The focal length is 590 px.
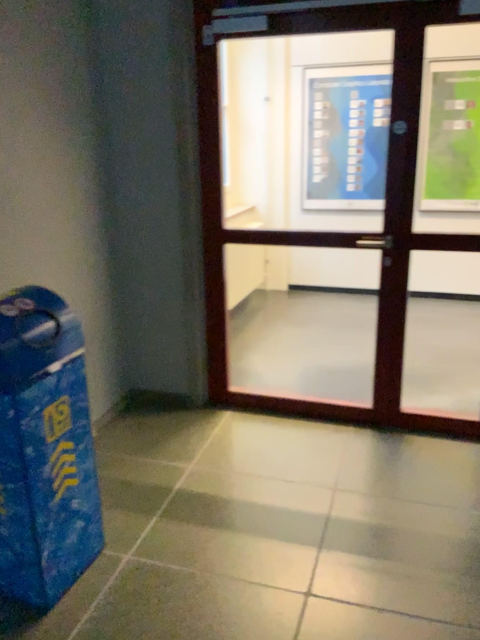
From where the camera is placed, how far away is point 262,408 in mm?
3510

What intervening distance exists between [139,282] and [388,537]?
6.42ft

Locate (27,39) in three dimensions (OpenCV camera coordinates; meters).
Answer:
(-0.91, -1.20, 2.50)

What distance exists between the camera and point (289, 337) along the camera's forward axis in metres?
4.86

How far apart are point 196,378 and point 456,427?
1.49m

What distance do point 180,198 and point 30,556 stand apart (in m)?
1.98

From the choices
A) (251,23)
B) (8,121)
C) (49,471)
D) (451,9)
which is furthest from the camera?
(251,23)

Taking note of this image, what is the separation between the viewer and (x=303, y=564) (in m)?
2.29

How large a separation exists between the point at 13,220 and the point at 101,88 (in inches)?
40.7

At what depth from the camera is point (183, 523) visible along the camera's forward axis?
2543 mm

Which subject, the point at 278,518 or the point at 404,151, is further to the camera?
the point at 404,151

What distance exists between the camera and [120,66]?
3104 millimetres

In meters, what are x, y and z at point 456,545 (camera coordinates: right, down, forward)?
(0.87, 0.90, 2.38)

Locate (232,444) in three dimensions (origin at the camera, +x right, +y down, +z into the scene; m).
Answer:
(-0.04, 0.67, 3.19)

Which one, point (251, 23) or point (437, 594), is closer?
point (437, 594)

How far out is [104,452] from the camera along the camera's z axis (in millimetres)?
3113

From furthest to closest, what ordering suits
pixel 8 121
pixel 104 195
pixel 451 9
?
1. pixel 104 195
2. pixel 451 9
3. pixel 8 121

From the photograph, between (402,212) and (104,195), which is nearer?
(402,212)

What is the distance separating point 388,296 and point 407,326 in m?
1.80

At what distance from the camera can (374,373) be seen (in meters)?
3.22

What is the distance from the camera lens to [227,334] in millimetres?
4736

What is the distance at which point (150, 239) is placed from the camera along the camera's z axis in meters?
3.41

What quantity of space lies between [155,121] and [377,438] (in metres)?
2.10
